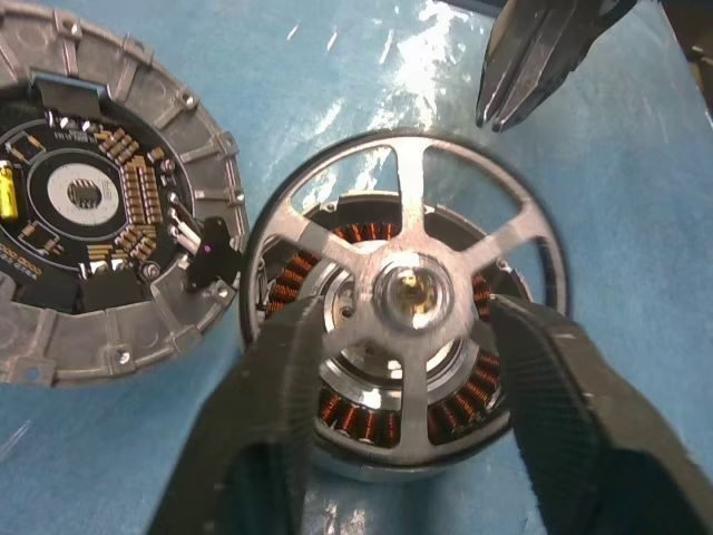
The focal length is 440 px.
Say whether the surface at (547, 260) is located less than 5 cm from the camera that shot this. nope
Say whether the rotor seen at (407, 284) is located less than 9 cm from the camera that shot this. nope
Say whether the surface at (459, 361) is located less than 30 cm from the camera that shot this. yep
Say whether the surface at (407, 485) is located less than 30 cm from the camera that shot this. yep
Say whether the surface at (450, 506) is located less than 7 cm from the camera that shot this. nope
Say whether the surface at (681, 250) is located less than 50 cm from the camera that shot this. yep
